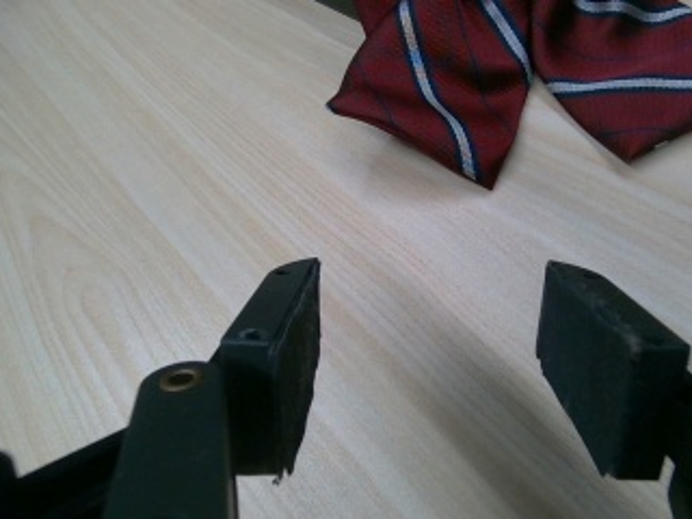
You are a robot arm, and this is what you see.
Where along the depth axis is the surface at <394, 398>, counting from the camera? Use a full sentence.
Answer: From where the picture was taken, the surface at <394, 398> is about 13.5 centimeters away.
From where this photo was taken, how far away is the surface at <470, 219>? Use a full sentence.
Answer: The range from the camera to the surface at <470, 219> is 15.2 centimeters.
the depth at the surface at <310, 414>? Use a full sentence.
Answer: Judging by eye, the surface at <310, 414> is 14.1 centimeters from the camera.
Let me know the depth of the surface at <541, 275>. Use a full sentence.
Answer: The surface at <541, 275> lies at roughly 13.7 centimeters from the camera.
